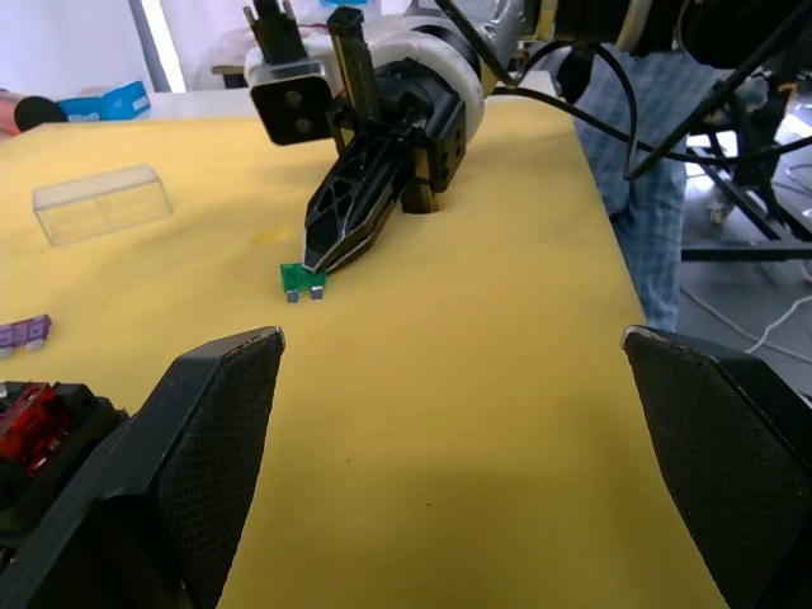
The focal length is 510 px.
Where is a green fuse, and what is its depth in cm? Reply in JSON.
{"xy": [297, 279], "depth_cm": 20.9}
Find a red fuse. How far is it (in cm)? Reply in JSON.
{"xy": [34, 421], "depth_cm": 10.9}
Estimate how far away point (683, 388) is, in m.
0.082
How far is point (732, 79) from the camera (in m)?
0.249
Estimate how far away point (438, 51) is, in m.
0.229
